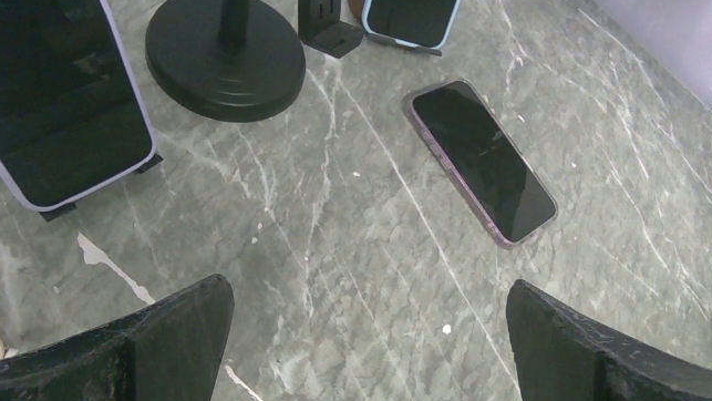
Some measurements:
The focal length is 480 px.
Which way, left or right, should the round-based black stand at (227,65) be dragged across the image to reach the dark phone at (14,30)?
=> Left
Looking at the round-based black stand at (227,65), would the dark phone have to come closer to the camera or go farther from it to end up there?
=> Farther
